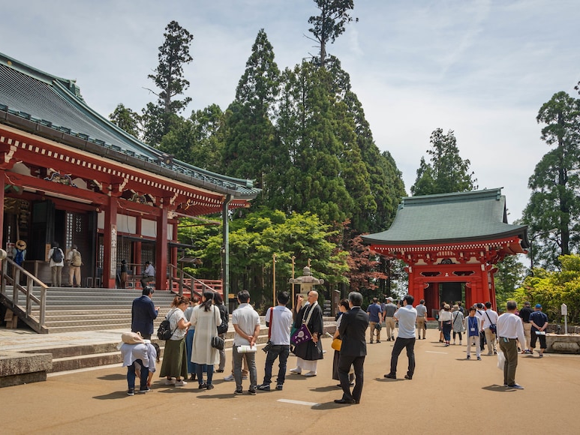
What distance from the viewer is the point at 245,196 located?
20.9 metres

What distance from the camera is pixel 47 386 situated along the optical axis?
7519mm

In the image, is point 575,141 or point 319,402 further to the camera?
point 575,141

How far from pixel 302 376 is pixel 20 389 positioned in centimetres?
445

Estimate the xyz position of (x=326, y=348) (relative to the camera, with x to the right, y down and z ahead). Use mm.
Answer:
(1020, 3729, 15216)

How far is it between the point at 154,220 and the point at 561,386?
675 inches

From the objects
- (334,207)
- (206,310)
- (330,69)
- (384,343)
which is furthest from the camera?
(330,69)

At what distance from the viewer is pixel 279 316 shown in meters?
7.94

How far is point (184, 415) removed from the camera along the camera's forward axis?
6022 mm

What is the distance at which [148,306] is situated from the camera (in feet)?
27.0

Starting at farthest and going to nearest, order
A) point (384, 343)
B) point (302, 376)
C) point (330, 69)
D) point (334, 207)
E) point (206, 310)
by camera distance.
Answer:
point (330, 69)
point (334, 207)
point (384, 343)
point (302, 376)
point (206, 310)

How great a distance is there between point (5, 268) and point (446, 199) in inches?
1049

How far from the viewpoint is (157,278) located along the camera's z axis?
1876cm

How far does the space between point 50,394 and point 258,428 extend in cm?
322

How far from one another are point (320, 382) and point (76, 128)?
13.3m

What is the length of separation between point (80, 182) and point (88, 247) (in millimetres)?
2693

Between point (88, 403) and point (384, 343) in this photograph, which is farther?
point (384, 343)

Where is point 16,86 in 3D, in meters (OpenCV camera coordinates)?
(-9.60, -4.60, 18.46)

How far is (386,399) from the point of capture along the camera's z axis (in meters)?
7.38

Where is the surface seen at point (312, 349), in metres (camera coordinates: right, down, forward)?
(0.38, 2.26, 9.09)

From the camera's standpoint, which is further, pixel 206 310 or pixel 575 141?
pixel 575 141

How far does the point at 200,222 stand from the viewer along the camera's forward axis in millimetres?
26755

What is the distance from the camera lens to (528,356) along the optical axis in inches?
589
